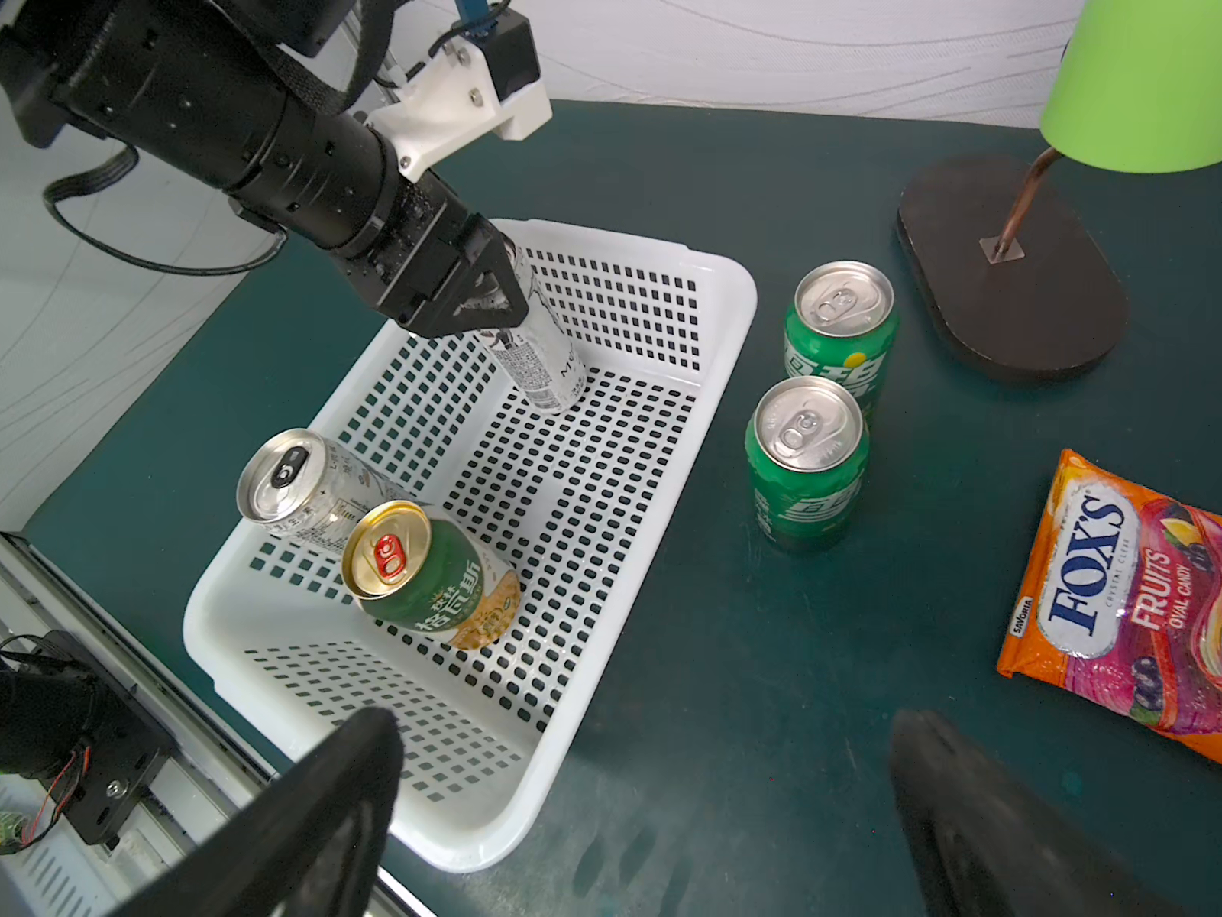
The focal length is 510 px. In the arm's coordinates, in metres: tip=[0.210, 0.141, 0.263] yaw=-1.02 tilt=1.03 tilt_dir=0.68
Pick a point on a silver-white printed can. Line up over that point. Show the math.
Silver-white printed can: at (306, 485)
Where the gripper would land: (725, 778)
Offset right in the picture ≈ -0.207 m
Offset up in the picture ≈ 0.125 m
Picture right, in the arm's axes = (cos(yaw), sin(yaw)) = (cos(-1.02), sin(-1.02)) = (0.523, -0.852)
Picture up, in the arm's axes = (-sin(yaw), cos(yaw)) = (0.852, 0.523)
Move = offset right × picture right + offset up × picture up = -0.207 × (0.523, -0.852) + 0.125 × (0.852, 0.523) = (-0.002, 0.242) m
Target = tip + move = (0.210, 0.141) + (-0.002, 0.242) = (0.208, 0.383) m
Length of the move = √((-0.002)² + 0.242²) = 0.242 m
Lined up already (within 0.02 m)? 0.242 ≥ 0.02, so no
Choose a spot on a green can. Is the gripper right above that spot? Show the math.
Green can: at (805, 428)
Where the gripper would land: (725, 778)
Offset right in the picture ≈ 0.062 m
Offset up in the picture ≈ 0.149 m
Picture right, in the arm's axes = (cos(yaw), sin(yaw)) = (cos(-1.02), sin(-1.02)) = (0.523, -0.852)
Picture up, in the arm's axes = (-sin(yaw), cos(yaw)) = (0.852, 0.523)
Move = offset right × picture right + offset up × picture up = 0.062 × (0.523, -0.852) + 0.149 × (0.852, 0.523) = (0.159, 0.025) m
Target = tip + move = (0.210, 0.141) + (0.159, 0.025) = (0.369, 0.166) m
Length of the move = √(0.159² + 0.025²) = 0.161 m
Lined up (within 0.02 m)? 0.161 ≥ 0.02, so no
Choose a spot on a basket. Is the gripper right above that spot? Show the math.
Basket: at (566, 488)
Where the gripper would land: (725, 778)
Offset right in the picture ≈ -0.112 m
Offset up in the picture ≈ 0.190 m
Picture right, in the arm's axes = (cos(yaw), sin(yaw)) = (cos(-1.02), sin(-1.02)) = (0.523, -0.852)
Picture up, in the arm's axes = (-sin(yaw), cos(yaw)) = (0.852, 0.523)
Move = offset right × picture right + offset up × picture up = -0.112 × (0.523, -0.852) + 0.190 × (0.852, 0.523) = (0.103, 0.195) m
Target = tip + move = (0.210, 0.141) + (0.103, 0.195) = (0.313, 0.336) m
Length of the move = √(0.103² + 0.195²) = 0.221 m
Lined up (within 0.02 m)? 0.221 ≥ 0.02, so no
